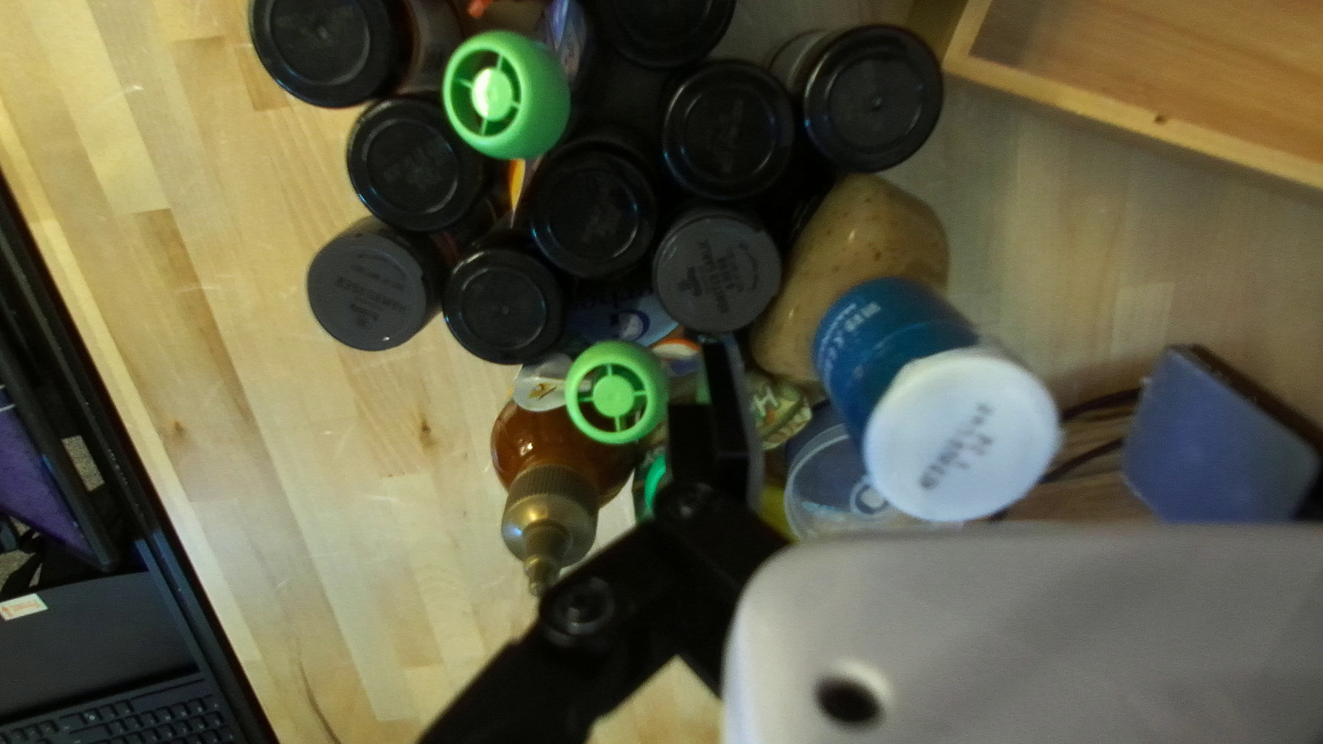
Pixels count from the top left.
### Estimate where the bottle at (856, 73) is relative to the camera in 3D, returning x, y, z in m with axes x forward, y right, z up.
(0.223, 0.064, 0.088)

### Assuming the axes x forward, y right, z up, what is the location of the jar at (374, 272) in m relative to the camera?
(0.242, -0.091, 0.030)

